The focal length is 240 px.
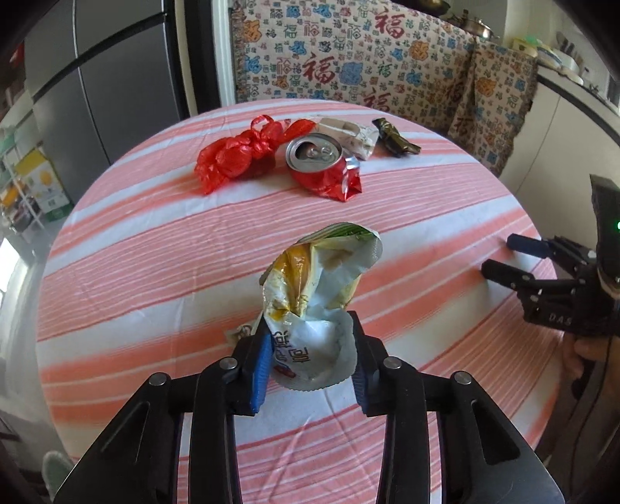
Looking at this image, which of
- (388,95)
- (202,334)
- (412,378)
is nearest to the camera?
(412,378)

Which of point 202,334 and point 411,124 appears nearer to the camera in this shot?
point 202,334

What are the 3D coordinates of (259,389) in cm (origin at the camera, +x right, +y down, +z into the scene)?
(-1.6, 4.5, 7.1)

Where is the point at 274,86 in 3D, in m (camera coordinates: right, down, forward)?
(-0.116, -0.591, 0.677)

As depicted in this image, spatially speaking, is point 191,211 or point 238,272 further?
point 191,211

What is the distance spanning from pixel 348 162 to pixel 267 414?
0.698 feet

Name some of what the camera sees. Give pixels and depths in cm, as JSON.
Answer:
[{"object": "chip bag", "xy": [314, 306], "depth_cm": 10.1}, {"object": "can", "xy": [321, 166], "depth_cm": 19.9}, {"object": "table", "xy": [445, 216], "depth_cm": 20.7}, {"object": "red bag", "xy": [232, 159], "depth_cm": 19.6}]

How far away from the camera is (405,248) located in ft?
0.591

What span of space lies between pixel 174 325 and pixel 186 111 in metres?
0.837

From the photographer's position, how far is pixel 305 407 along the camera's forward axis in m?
0.110

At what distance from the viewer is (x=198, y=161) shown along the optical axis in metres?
0.205

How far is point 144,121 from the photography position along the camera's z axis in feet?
2.348

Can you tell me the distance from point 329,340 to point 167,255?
0.147m

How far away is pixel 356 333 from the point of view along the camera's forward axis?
0.094 metres

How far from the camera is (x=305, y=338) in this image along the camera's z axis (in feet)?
0.304

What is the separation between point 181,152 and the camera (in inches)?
10.74

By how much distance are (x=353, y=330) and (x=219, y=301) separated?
0.094 metres

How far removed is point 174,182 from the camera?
0.752 feet
